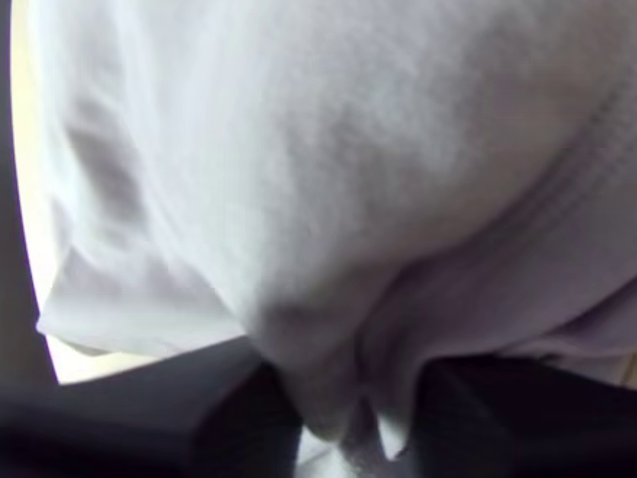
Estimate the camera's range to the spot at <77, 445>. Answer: Roughly 0.039 meters
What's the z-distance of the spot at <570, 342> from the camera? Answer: Roughly 0.080 meters
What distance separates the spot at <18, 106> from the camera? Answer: Roughly 0.455 meters
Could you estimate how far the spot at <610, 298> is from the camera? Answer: Roughly 0.078 meters
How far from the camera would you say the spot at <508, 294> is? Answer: Roughly 0.081 meters
